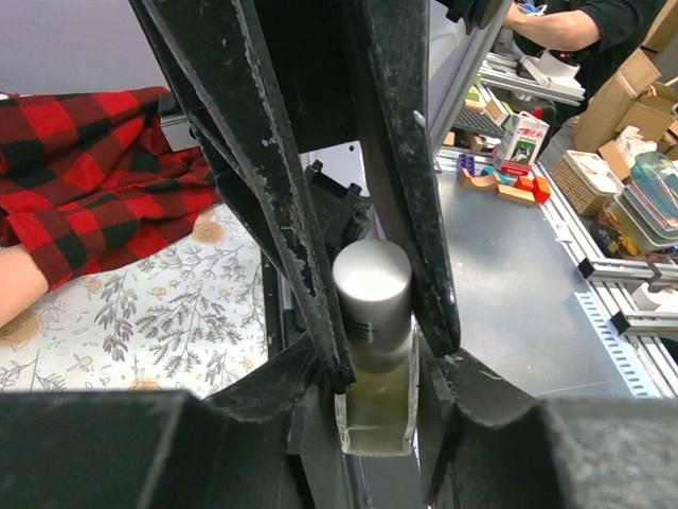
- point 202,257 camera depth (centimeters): 56.6
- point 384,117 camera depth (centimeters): 8.5
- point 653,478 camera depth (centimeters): 2.8
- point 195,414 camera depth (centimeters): 4.1
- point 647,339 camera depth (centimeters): 66.9
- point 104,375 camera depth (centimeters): 44.3
